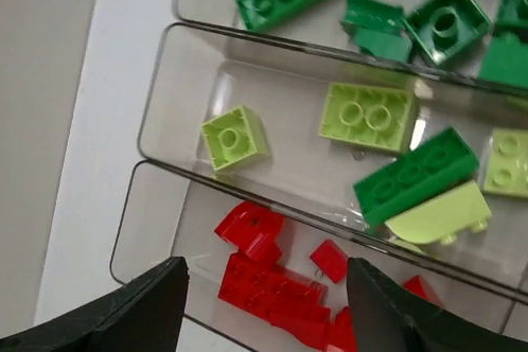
If the green brick seen at 440,162 started tipping sideways toward the lime brick seen at 525,158, which side of the green brick seen at 440,162, right or left as the camera sees it, would need a brace?
right

To set a cup down right next to the green brick seen at 440,162, which side of the image should it go on, right or left?
right

With the picture turned half a revolution, where would the gripper lie relative to the lime brick seen at 525,158, right or left?
right

